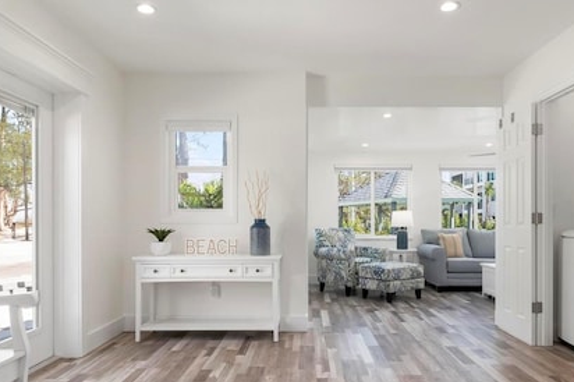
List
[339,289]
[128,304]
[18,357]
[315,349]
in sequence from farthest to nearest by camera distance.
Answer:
1. [339,289]
2. [128,304]
3. [315,349]
4. [18,357]

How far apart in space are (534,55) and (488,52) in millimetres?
408

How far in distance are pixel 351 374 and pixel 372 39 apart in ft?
8.16

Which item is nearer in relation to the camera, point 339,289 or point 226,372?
point 226,372

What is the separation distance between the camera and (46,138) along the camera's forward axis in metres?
3.37

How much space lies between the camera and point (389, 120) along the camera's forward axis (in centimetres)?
561

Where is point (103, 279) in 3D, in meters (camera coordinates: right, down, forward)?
(-1.57, 0.77, 3.71)

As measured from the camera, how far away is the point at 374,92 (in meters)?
4.27

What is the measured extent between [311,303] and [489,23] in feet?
12.3

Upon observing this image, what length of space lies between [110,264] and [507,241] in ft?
11.8

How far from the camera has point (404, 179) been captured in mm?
7767

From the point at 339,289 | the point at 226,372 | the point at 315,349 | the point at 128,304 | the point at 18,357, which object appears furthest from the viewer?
the point at 339,289

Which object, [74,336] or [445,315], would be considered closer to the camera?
[74,336]

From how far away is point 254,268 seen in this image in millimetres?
3739

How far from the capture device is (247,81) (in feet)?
13.8

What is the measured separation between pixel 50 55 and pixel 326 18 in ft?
6.22

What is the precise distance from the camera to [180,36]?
3.42 m

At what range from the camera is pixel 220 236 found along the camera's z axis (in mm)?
4114

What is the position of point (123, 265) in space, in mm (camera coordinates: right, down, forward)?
(-1538, 712, 4085)

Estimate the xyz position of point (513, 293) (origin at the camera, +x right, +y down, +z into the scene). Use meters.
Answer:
(2.05, 0.93, 3.75)

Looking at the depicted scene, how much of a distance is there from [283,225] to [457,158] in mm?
4852

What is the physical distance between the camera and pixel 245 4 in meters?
2.90

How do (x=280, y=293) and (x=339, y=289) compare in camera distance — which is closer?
(x=280, y=293)
